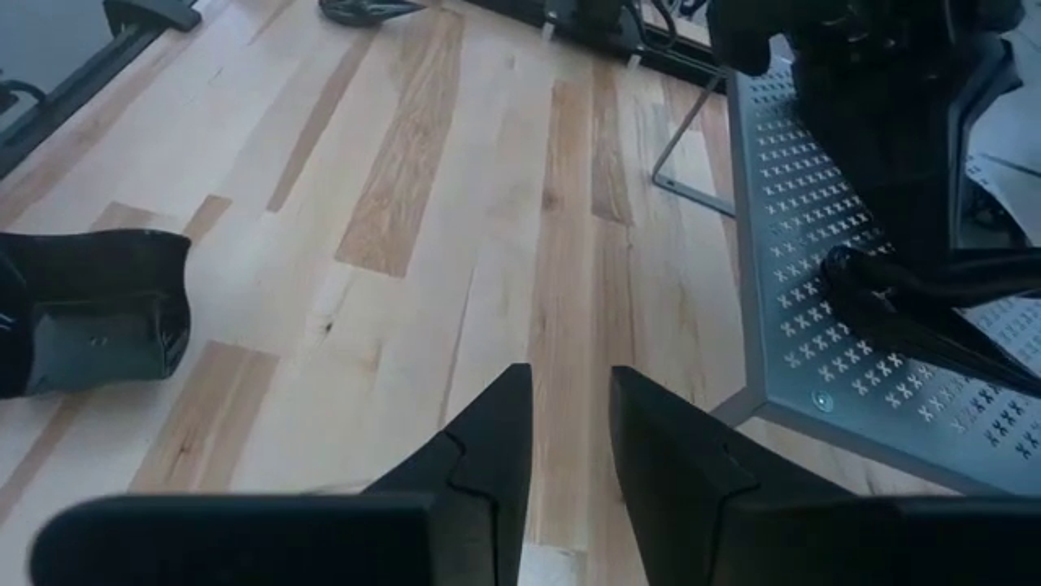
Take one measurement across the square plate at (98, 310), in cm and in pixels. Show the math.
Physical span ≈ 7.7 cm
Opposite edges: (95, 231), (95, 386)
Apparent span = 386 - 231 = 155 px
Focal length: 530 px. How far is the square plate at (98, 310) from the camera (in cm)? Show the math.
Depth = focal length * physical span / apparent span = 530 * 7.7 / 155 = 26.3 cm
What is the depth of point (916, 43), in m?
0.182
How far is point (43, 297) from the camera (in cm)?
25.9
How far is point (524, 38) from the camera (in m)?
0.593
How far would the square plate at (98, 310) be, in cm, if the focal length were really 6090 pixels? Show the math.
Depth = focal length * physical span / apparent span = 6090 * 7.7 / 155 = 302.5 cm
